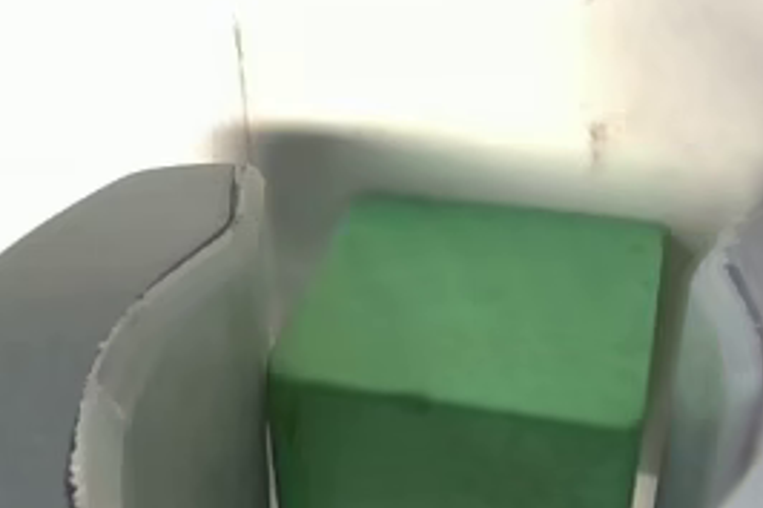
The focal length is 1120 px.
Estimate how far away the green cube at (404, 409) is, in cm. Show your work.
Real span ≈ 3.8 cm
Endpoints: (267, 394), (637, 436)
Span in pixels = sqrt((637 - 267)^2 + (436 - 394)^2) = 372 px
Distance from the camera = focal length * real span / span in pixels = 1120 * 3.8 / 372 = 11.4 cm
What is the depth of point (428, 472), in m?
0.118
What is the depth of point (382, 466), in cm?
11.9
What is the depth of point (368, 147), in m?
0.148
